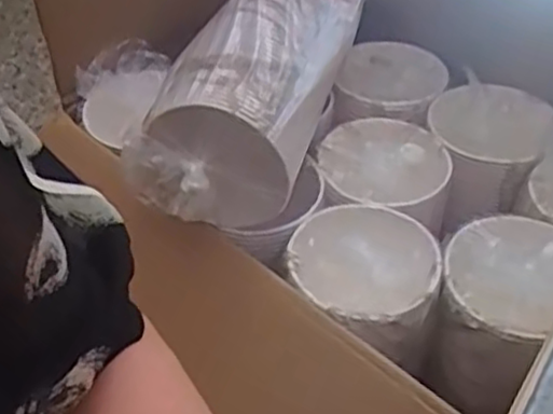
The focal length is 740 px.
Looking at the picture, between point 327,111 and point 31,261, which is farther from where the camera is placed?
point 327,111

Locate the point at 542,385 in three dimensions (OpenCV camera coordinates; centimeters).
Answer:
(16.5, 11.1, 47.5)

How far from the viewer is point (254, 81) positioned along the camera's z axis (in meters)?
0.732

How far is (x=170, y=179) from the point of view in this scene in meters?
0.762

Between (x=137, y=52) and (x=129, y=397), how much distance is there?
2.290 feet

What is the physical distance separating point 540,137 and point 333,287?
32.1 cm

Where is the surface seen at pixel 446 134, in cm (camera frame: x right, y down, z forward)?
(21.3, -9.1, 94.2)

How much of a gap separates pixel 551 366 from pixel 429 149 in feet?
1.555

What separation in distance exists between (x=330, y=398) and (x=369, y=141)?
1.091ft

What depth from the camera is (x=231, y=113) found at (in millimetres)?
710

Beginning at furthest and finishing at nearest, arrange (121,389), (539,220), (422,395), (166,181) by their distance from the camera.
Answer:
(539,220), (166,181), (422,395), (121,389)

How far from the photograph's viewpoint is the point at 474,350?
0.791 m

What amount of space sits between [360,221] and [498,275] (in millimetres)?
153

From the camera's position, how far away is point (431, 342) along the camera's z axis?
32.81 inches

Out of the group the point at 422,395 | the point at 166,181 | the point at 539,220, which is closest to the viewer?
the point at 422,395

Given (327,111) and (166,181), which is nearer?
(166,181)

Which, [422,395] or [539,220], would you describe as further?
[539,220]

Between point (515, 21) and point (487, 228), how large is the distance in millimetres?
341

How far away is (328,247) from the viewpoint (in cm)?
82.1

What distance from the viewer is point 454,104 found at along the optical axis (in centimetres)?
95.4

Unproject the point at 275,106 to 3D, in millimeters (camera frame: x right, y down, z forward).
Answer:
(-1, -98, 724)

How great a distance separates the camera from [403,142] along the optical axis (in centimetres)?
94.0

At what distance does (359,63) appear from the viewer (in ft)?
3.289
